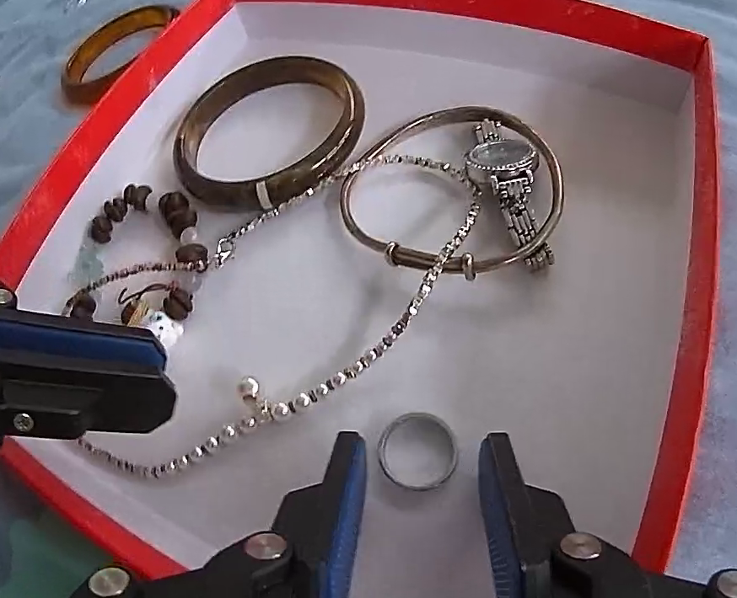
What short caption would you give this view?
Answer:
Gripper over a box of jewellery
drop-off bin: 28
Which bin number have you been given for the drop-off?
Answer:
Bin 28
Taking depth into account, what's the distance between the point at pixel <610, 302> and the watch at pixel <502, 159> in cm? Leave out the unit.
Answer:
6
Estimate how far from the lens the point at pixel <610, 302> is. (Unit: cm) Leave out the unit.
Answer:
13
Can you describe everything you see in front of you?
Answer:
A red-edged box with a white inside holds several pieces of jewellery, including a brown bangle, a metal bangle, a silver watch, a beaded necklace, a bracelet with dark brown beads and a plain grey ring. An amber-coloured bangle lies outside the box on a pale blue surface. Black gripper jaws with blue pads reach in from the bottom, with the ring between them, and another black and blue jaw shows at the left.
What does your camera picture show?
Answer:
It shows black and blue gripper jaws on either side of a grey ring in a red and white box of assorted jewellery.
